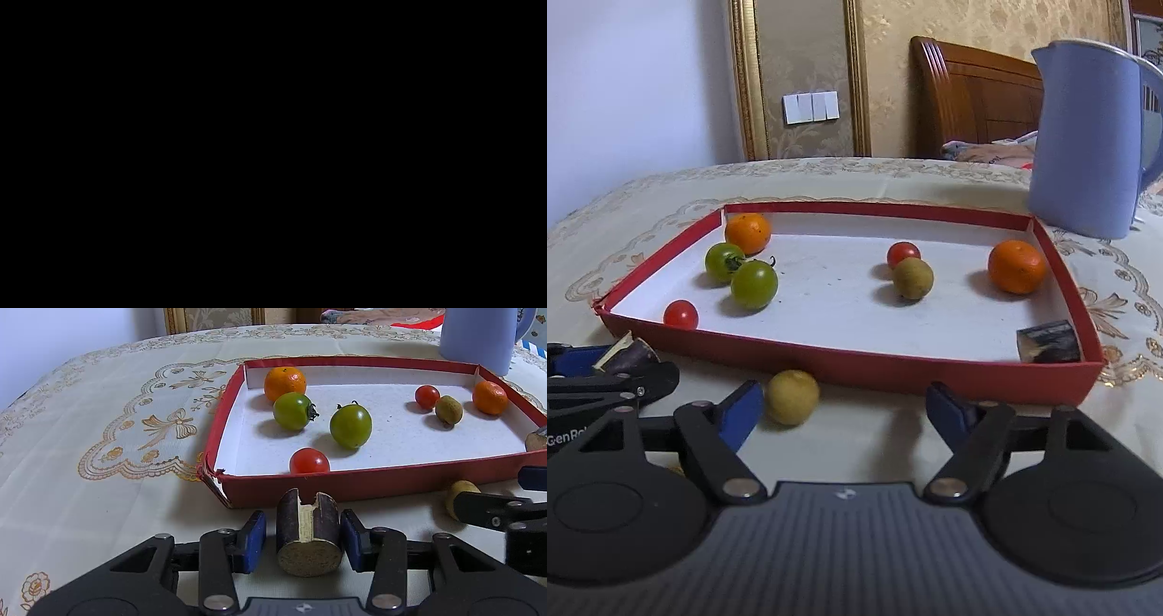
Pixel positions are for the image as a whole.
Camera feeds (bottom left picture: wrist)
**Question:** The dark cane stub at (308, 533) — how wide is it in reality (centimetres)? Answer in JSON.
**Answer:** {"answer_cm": 3.0}

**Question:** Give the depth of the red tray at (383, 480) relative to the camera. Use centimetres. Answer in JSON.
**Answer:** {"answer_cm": 17.1}

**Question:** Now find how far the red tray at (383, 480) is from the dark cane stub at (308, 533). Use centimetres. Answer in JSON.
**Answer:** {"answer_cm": 6.8}

